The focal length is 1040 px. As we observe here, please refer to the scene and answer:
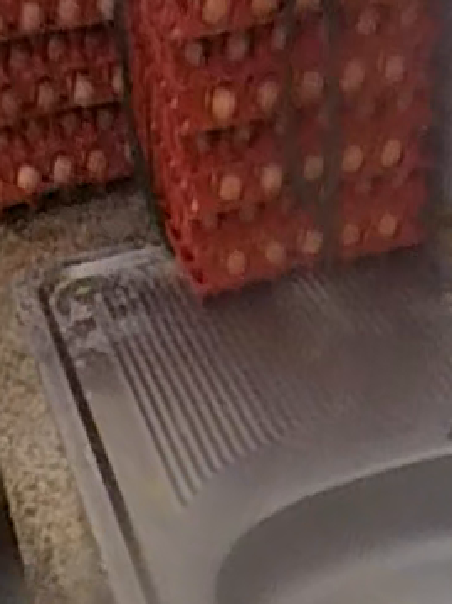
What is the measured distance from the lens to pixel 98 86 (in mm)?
1365

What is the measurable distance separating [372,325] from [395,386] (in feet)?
0.35

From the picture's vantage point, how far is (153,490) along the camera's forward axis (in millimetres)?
1015

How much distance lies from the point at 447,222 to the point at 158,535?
53.4cm

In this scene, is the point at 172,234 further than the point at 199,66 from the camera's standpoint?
Yes

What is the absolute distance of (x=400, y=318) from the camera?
3.950ft

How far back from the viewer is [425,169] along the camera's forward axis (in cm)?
122.9

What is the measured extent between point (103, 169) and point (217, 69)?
40.7 centimetres

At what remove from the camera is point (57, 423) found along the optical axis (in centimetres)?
106.9

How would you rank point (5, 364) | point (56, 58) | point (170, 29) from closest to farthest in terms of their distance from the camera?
point (170, 29) → point (5, 364) → point (56, 58)

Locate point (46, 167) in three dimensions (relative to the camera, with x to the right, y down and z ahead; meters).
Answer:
(-0.234, -0.175, 1.398)

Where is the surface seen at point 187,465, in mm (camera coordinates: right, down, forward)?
(-38, 163, 1041)

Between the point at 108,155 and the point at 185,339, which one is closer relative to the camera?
the point at 185,339

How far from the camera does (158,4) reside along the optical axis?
1.09m

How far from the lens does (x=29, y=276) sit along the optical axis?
1.31m

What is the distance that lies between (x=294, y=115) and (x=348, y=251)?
0.663ft

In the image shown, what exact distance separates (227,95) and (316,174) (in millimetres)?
168

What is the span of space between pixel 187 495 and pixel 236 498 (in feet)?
0.16

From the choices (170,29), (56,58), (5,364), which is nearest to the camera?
(170,29)

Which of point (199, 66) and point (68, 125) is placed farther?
point (68, 125)

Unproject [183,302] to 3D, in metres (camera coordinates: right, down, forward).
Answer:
(-0.049, 0.001, 1.244)

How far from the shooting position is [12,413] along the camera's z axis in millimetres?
1088

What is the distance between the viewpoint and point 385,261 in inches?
48.96
